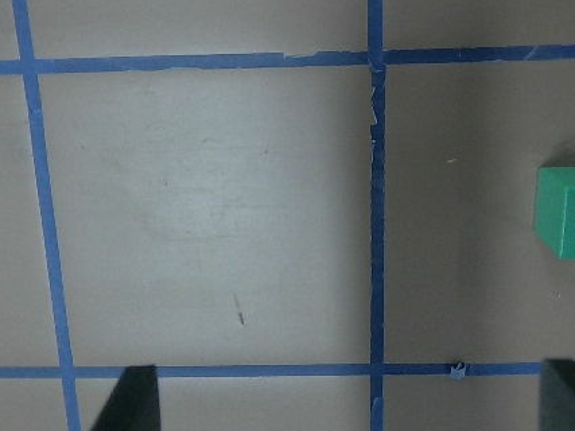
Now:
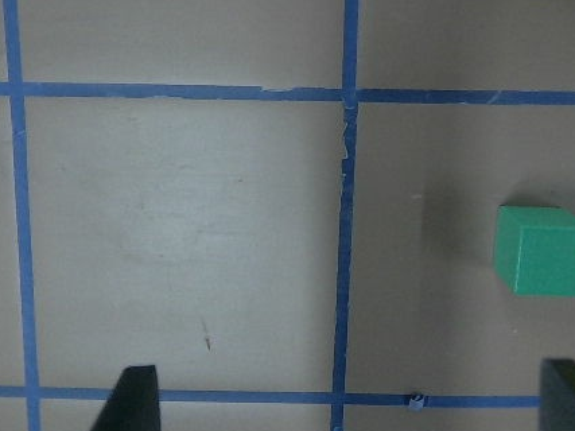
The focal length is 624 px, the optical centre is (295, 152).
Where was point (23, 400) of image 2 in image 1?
[58, 380]
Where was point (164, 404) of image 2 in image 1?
[200, 381]
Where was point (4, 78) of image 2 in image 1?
[16, 56]
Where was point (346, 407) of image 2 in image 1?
[386, 377]
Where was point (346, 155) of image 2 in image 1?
[375, 121]
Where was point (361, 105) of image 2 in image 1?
[389, 68]
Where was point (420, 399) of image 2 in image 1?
[462, 367]
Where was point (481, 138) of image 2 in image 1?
[518, 96]
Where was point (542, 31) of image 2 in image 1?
out of view
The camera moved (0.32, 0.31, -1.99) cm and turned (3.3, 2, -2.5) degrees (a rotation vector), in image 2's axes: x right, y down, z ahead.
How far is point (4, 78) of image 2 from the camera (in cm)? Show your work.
Same point in image 1: (16, 56)
Lens distortion: small
With the camera's turn undone = (16, 56) rotated by (-3.3, -2, 2.5) degrees = (-5, 79)
Shift in x = -5 - 4 = -9 px, too small to triangulate
Depth: about 44.7 cm
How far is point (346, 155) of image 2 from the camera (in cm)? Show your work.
Same point in image 1: (375, 121)
Lens distortion: small
With the camera's turn undone = (375, 121) rotated by (-3.3, -2, 2.5) degrees = (353, 160)
Shift in x = 353 - 346 = 7 px, too small to triangulate
Depth: about 45.7 cm
